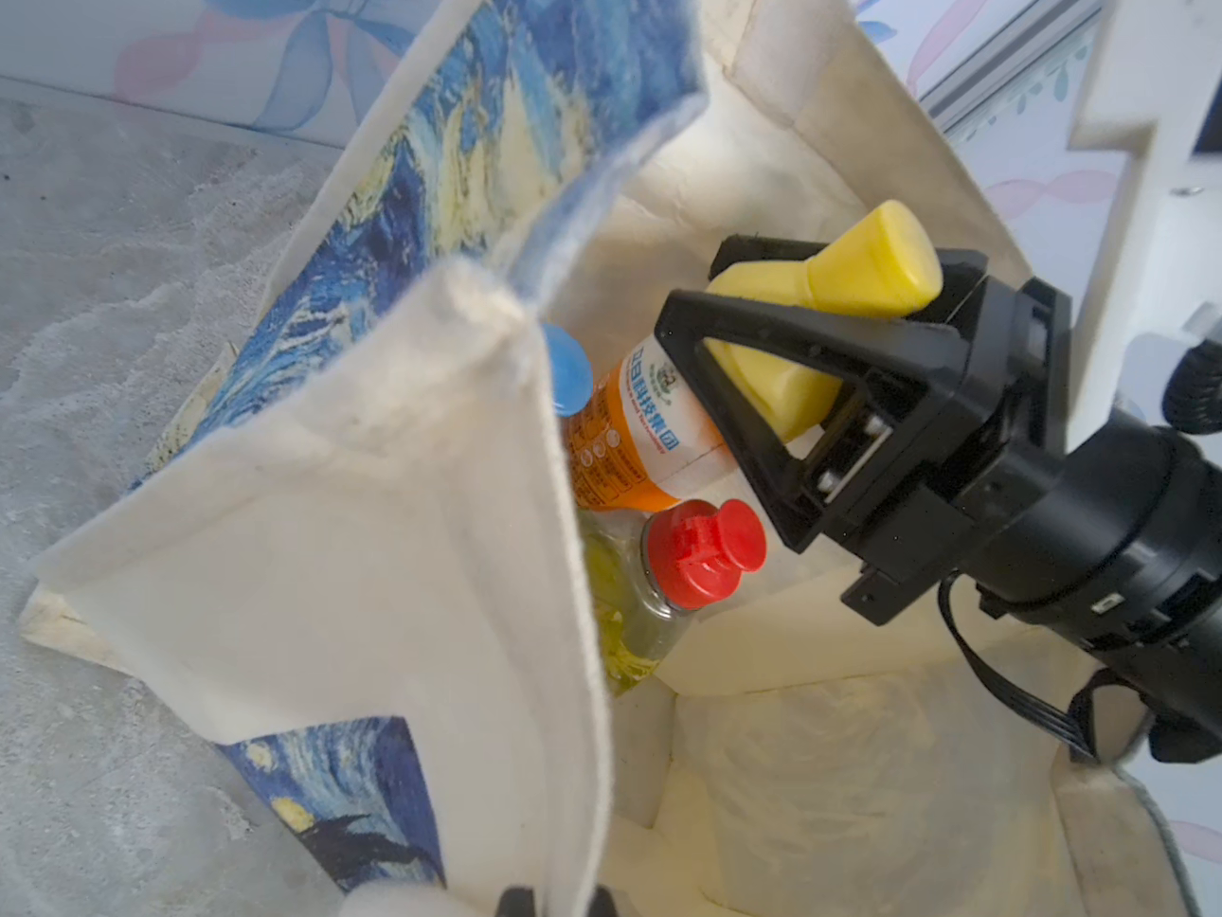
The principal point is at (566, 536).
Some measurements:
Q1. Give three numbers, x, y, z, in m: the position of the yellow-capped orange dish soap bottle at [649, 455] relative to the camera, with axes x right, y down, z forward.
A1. (0.032, -0.032, 0.218)

